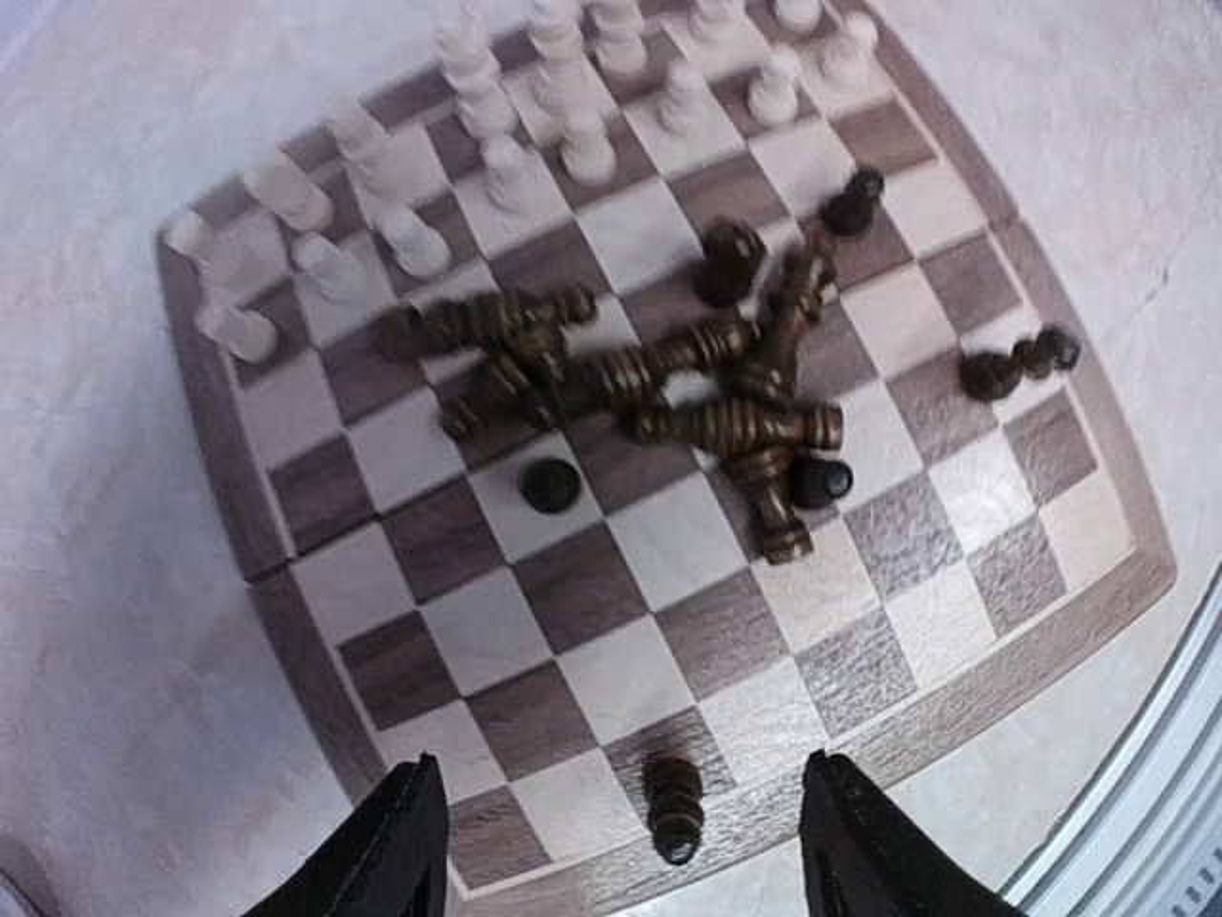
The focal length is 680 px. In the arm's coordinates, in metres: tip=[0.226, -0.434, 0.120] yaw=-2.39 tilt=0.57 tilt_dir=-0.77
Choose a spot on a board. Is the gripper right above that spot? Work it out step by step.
Board: pixel (631, 675)
Going straight down, the gripper lands at: (631, 675)
Offset right in the image ≈ 0.000 m
Offset up in the image ≈ 0.000 m
Image right, in the arm's axes = (cos(yaw), sin(yaw)) = (cos(-2.39), sin(-2.39)) = (-0.731, -0.683)
Image up, in the arm's axes = (-sin(yaw), cos(yaw)) = (0.683, -0.731)
Move = offset right · image right + offset up · image up = 0.000 · (-0.731, -0.683) + 0.000 · (0.683, -0.731) = (0.000, 0.000) m
Goal = tip + move = (0.226, -0.434) + (0.000, 0.000) = (0.226, -0.434) m
Length of the move = √(0.000² + 0.000²) = 0.000 m
Lined up (within 0.02 m)? 0.000 < 0.02, so yes
